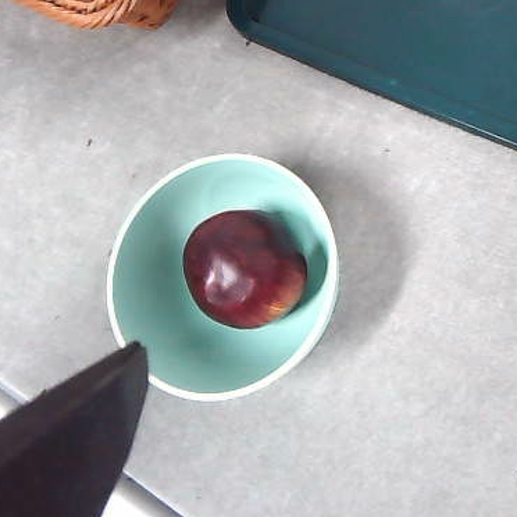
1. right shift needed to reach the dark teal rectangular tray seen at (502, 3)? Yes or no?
yes
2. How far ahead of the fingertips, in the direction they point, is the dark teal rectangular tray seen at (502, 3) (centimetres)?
It's 27.3 cm.
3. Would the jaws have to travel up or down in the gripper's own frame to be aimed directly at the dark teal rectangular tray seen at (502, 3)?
The gripper should go up.
